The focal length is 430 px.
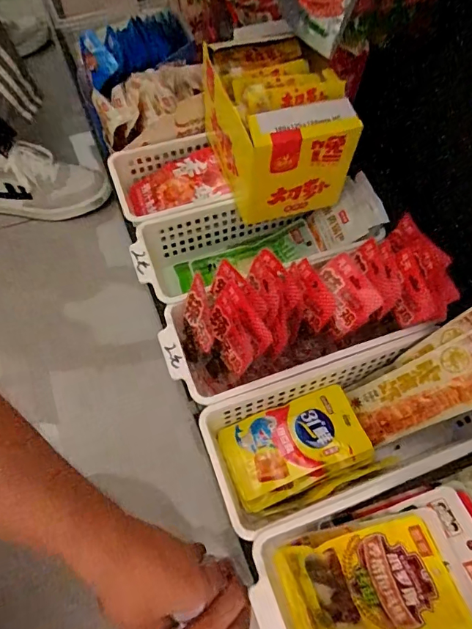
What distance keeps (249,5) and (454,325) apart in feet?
2.01

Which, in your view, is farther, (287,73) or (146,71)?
(146,71)

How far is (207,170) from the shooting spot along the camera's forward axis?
23.57 inches

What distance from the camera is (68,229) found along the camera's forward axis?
810mm

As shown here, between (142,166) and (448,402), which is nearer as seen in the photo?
(448,402)

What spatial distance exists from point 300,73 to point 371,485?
1.487ft

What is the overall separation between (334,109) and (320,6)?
0.12m

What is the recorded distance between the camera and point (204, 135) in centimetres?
61.3

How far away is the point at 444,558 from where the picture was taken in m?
0.34

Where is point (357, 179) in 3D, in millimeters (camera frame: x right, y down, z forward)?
(156, -173, 556)

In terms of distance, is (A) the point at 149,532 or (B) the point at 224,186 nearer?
(A) the point at 149,532

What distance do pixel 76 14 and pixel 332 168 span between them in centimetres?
72.3

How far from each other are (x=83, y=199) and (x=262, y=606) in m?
0.69

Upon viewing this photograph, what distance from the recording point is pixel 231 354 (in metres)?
0.43

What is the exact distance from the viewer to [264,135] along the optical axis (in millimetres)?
437

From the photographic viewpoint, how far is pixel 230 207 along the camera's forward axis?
1.862ft

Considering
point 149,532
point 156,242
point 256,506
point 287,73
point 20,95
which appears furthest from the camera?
point 20,95

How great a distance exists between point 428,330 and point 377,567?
239mm

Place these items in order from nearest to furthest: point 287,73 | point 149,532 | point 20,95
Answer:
point 149,532 < point 287,73 < point 20,95

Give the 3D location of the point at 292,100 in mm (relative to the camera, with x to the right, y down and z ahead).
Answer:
(60, -231, 464)

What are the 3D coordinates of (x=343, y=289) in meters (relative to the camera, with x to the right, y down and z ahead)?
(0.119, -0.027, 0.478)

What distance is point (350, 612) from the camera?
388mm

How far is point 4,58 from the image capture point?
64.3 centimetres
